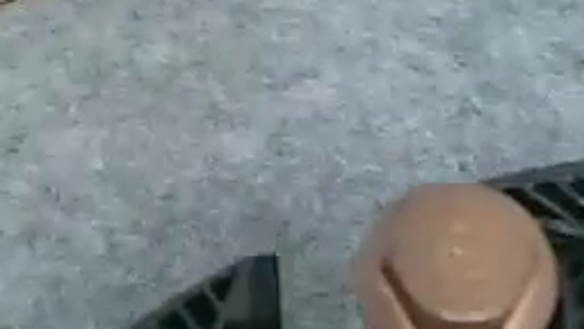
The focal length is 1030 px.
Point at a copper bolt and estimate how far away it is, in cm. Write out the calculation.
Pixel: (457, 263)
Edge pixels: (370, 235), (547, 323)
Size in pixels = √((547 − 370)² + (323 − 235)²) = 198 px
Physical size ≈ 2.2 cm
Distance from the camera = focal length × physical size / size in pixels = 1030 × 2.2 / 198 = 11.4 cm
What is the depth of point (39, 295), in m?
0.26
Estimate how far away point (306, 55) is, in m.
0.34
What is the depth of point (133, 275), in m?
0.28
